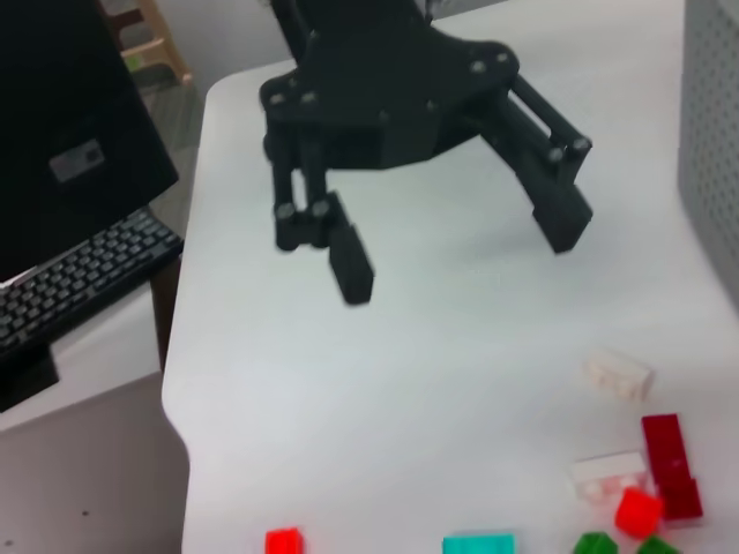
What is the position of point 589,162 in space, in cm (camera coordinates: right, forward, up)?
(14.3, 47.3, 8.0)

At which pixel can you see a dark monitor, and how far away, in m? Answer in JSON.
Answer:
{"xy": [58, 128], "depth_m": 0.646}

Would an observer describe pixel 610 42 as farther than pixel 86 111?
No

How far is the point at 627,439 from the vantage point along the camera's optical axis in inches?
12.94

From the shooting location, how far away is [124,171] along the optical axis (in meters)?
0.718

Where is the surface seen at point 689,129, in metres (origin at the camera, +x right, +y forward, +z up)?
(0.165, 0.373, 0.080)

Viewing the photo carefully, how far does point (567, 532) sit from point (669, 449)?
5.8 centimetres

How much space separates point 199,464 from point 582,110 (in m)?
0.359

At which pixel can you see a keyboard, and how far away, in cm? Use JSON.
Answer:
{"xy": [80, 284], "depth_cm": 78.8}

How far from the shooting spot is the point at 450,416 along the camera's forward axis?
0.359 meters

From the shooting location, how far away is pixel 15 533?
2.625 feet

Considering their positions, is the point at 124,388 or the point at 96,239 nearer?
the point at 124,388

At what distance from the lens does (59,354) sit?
0.751m

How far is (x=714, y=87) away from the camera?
12.83 inches

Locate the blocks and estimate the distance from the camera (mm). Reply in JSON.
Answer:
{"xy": [663, 456], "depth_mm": 309}

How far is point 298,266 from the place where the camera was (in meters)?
0.467

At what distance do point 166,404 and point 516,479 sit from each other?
0.206 meters

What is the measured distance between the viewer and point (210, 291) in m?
0.470

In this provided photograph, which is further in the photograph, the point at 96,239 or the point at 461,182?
the point at 96,239

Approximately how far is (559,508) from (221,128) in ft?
1.450
